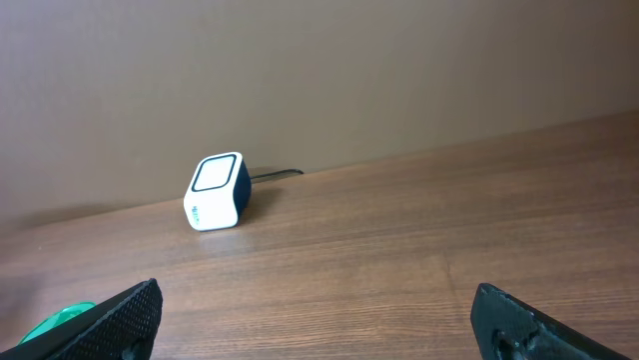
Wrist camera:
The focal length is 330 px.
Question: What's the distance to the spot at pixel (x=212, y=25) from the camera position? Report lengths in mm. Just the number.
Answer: 536

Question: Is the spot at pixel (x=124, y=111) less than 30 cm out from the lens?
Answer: no

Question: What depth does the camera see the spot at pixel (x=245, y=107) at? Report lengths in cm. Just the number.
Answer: 59.7

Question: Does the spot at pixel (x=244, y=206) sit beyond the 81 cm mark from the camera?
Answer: no

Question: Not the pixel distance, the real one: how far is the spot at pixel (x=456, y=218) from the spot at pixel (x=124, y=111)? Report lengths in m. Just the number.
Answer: 0.613

